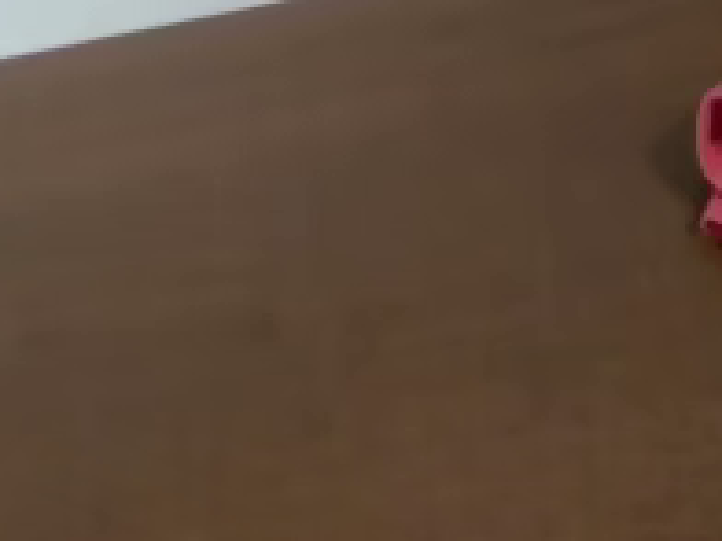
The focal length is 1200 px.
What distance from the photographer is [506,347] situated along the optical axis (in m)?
0.375

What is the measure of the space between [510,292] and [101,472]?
141 millimetres

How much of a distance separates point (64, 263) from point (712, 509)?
0.249 meters

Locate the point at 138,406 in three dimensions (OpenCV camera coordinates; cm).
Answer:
(-7.0, 4.2, 37.8)

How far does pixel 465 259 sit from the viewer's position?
0.415 meters

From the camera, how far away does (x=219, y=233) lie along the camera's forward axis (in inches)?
17.75

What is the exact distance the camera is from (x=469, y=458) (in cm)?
34.1

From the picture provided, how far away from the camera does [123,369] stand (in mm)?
394

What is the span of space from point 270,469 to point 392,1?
0.318 metres

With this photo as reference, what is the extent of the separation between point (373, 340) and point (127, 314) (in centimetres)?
9.1

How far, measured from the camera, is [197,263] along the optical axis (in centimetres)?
43.8

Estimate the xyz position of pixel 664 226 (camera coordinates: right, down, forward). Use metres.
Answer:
(0.102, -0.016, 0.414)

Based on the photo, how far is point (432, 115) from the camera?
497 millimetres

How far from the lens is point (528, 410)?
0.352 meters

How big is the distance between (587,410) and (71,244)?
8.38 inches

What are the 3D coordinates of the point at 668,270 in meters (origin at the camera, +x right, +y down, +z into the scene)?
(0.097, -0.001, 0.394)

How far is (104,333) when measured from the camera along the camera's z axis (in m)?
0.412

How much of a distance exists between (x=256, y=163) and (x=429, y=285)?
0.377 ft
